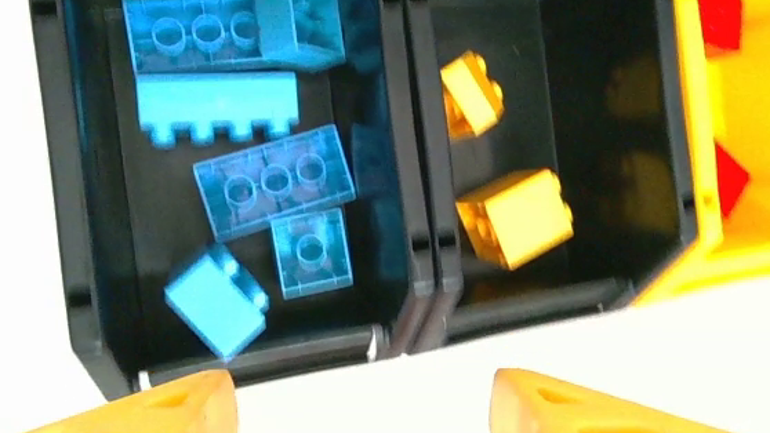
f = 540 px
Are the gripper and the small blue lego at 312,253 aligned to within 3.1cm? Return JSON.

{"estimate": false}

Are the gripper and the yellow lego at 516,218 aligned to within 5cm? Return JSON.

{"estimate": false}

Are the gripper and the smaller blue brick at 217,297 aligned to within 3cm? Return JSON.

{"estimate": false}

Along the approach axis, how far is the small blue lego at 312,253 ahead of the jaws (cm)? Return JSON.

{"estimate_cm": 13.6}

